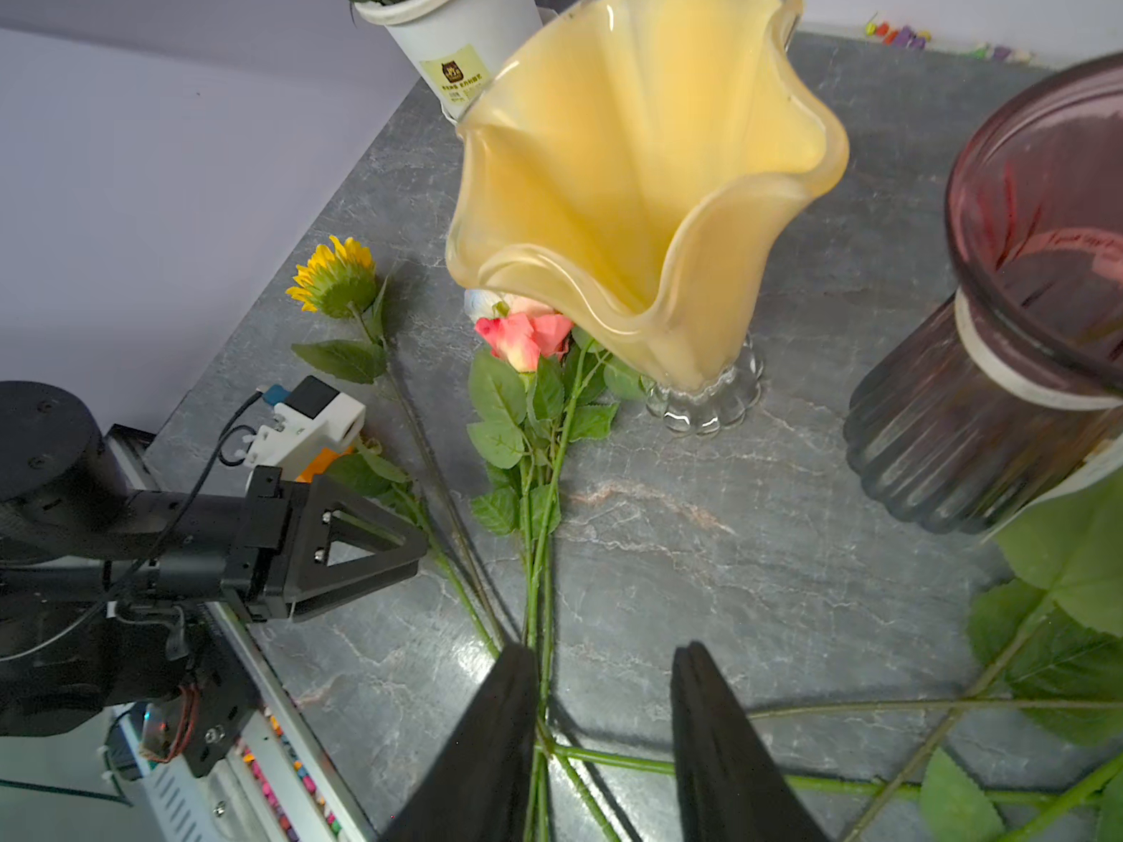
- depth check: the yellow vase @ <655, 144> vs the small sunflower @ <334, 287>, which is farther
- The small sunflower
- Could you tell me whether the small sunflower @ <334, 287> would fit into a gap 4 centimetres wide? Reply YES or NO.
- NO
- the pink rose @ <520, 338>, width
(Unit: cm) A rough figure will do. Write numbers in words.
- Four centimetres
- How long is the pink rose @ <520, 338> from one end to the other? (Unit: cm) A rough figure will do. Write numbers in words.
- Six centimetres
